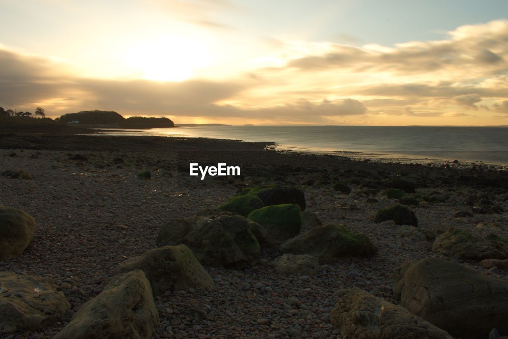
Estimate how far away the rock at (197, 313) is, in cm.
448.8
